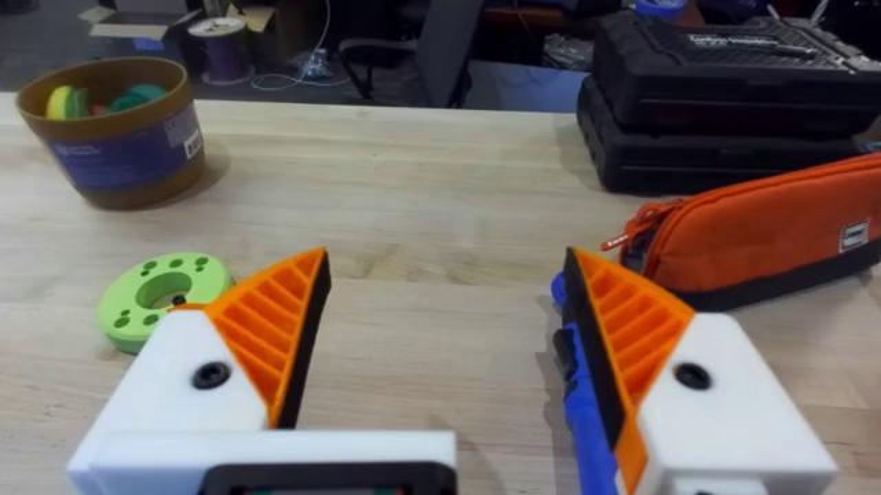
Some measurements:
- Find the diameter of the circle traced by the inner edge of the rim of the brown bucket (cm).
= 13.2
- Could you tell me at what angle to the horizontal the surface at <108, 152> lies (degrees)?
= 86
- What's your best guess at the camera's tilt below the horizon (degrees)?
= 41
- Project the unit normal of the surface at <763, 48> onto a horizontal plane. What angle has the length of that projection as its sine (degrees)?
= 2
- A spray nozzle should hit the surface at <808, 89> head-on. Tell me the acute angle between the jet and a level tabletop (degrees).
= 7
